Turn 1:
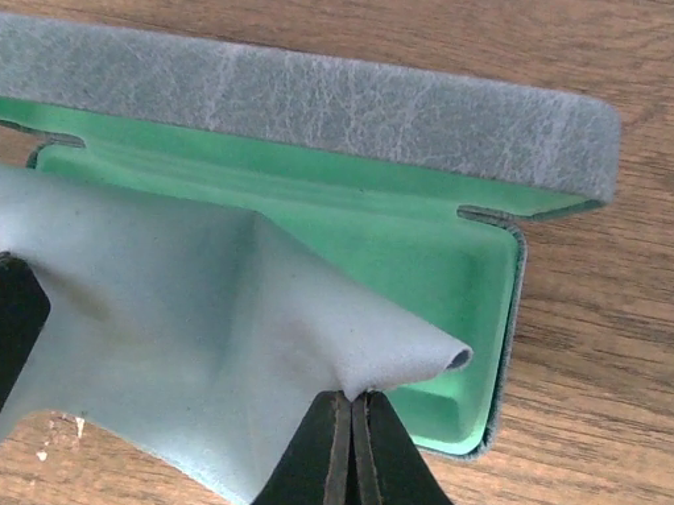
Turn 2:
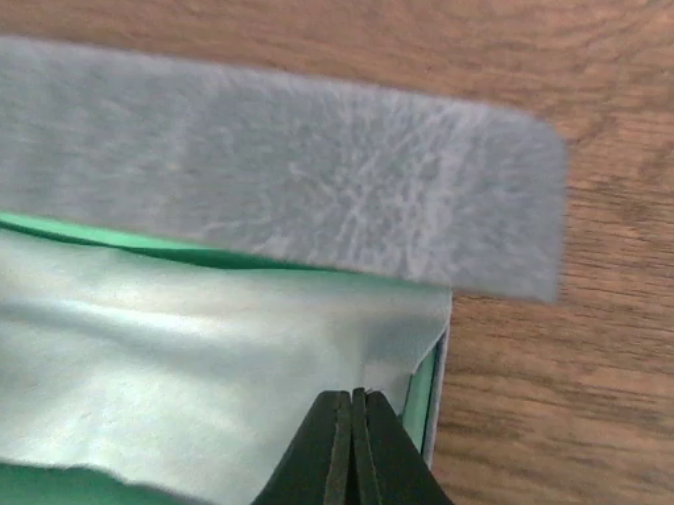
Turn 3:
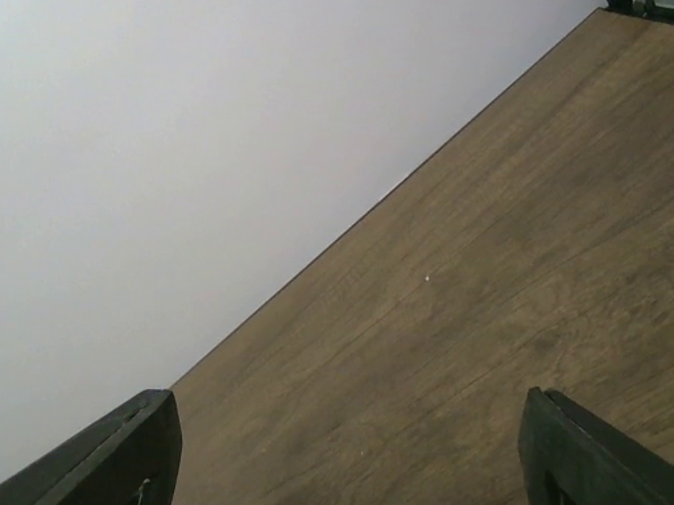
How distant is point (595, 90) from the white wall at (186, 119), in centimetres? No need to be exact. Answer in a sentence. The white wall at (186, 119) and point (595, 90) sit about 41 centimetres from each other.
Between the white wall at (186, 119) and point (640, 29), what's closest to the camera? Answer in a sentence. Out of the white wall at (186, 119) and point (640, 29), closest to the camera is point (640, 29).
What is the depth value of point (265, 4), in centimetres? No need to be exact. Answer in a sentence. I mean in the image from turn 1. The distance between the lens and point (265, 4) is 18 centimetres.
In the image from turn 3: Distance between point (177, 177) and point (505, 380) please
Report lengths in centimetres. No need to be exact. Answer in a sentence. Measured in 3D, the distance from point (177, 177) to point (505, 380) is 42 centimetres.
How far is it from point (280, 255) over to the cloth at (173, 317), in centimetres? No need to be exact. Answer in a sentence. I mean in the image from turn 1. The direct distance between point (280, 255) and the cloth at (173, 317) works out to 3 centimetres.
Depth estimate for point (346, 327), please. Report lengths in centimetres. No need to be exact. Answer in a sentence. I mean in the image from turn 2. The range from the camera to point (346, 327) is 12 centimetres.
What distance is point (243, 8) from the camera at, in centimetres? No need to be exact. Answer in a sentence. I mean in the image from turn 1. The distance from the camera to point (243, 8) comes out to 18 centimetres.
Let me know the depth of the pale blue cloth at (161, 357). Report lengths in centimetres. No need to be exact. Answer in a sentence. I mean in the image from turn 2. The depth of the pale blue cloth at (161, 357) is 12 centimetres.
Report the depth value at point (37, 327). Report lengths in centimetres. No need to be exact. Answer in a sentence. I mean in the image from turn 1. The distance from the camera to point (37, 327) comes out to 10 centimetres.
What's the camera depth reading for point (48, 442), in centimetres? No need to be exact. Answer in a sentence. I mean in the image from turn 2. The estimated depth of point (48, 442) from the camera is 12 centimetres.
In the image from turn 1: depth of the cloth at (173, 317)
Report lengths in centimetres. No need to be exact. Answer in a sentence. The cloth at (173, 317) sits 12 centimetres from the camera.
